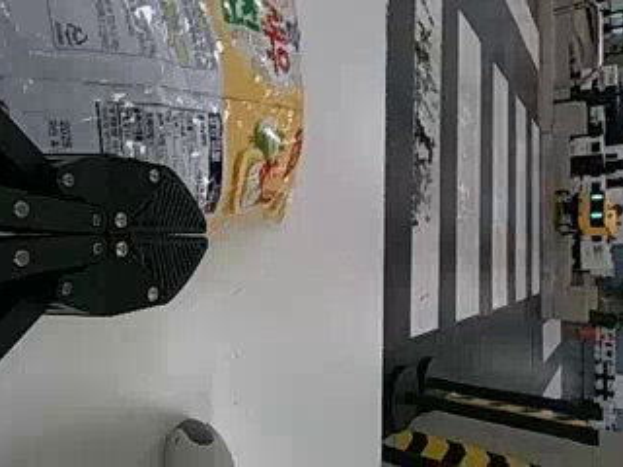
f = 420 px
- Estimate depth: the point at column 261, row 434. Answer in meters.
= 0.345
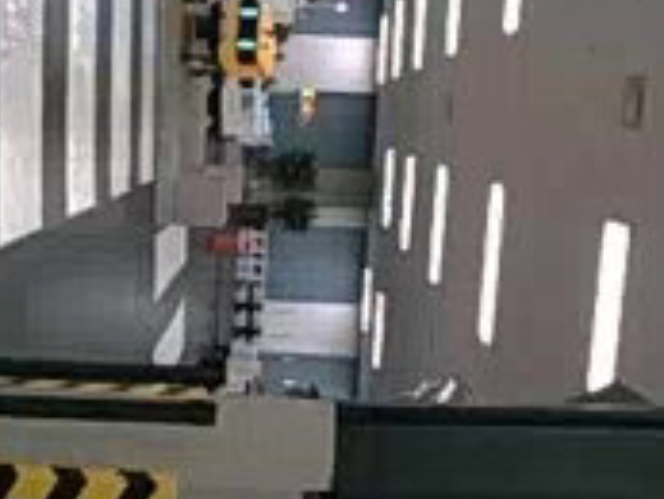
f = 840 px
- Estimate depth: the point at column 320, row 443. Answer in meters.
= 2.605
